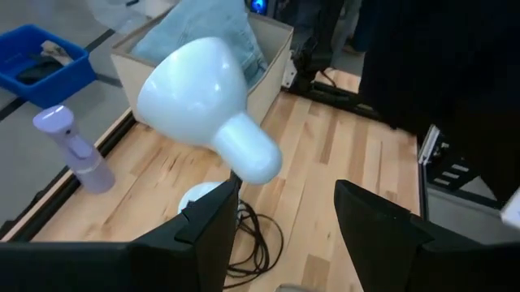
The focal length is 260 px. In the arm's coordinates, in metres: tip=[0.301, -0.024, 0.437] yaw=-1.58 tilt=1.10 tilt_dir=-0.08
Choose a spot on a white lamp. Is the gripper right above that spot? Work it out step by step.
White lamp: at (192, 100)
Going straight down, the gripper lands: below the picture
Error right in the picture ~ -0.070 m
Error up in the picture ~ 0.148 m
Picture right, in the arm's axes = (cos(yaw), sin(yaw)) = (cos(-1.58), sin(-1.58)) = (-0.009, -1.000)
Picture up, in the arm's axes = (-sin(yaw), cos(yaw)) = (1.000, -0.009)
Move = error right * picture right + error up * picture up = -0.070 * (-0.009, -1.000) + 0.148 * (1.000, -0.009) = (0.149, 0.069) m
New position = tip + move = (0.301, -0.024) + (0.149, 0.069) = (0.450, 0.045) m
Length of the move = sqrt(0.149**2 + 0.069**2) = 0.164 m
Lined up (within 0.02 m)? 0.164 >= 0.02, so no
